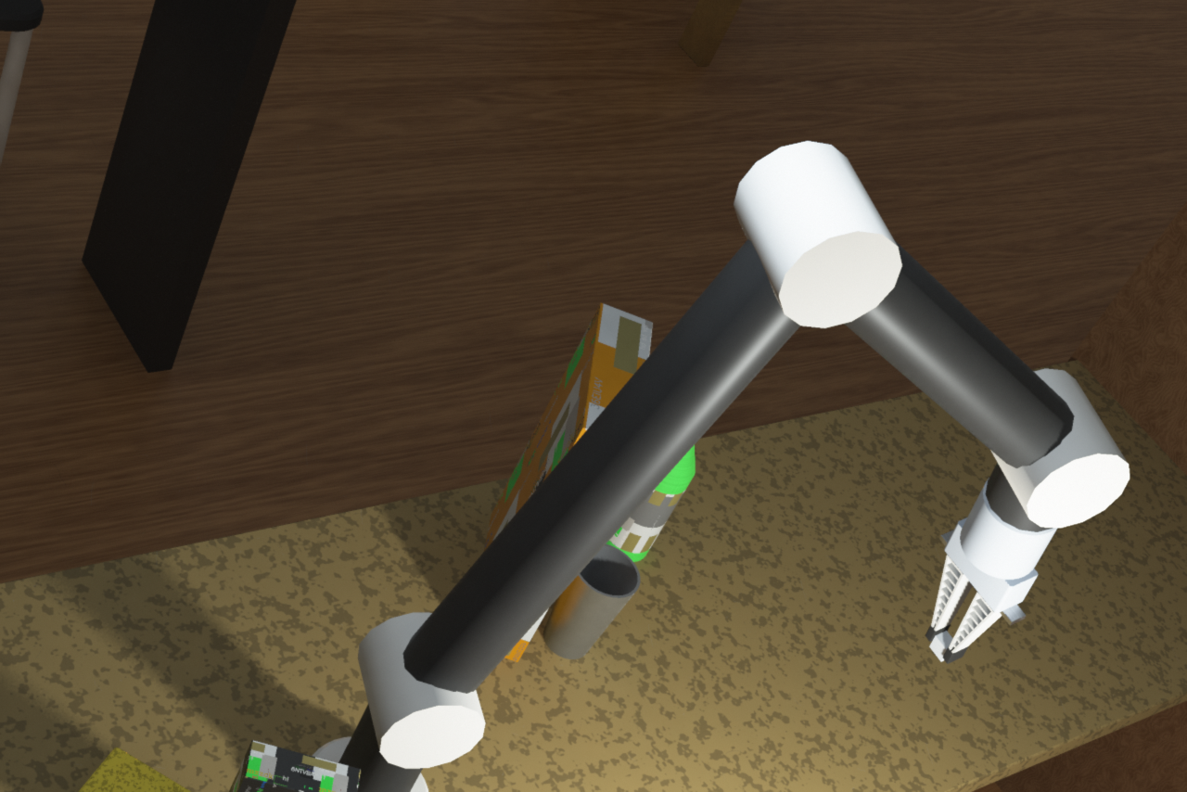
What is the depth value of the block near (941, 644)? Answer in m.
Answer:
Its depth is about 1.76 m.
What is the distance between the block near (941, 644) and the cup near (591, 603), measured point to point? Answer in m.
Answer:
Roughly 0.34 m.
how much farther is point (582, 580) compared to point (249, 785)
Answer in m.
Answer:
About 0.39 m further away.
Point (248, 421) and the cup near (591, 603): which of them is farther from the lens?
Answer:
Point (248, 421) is the farther one.
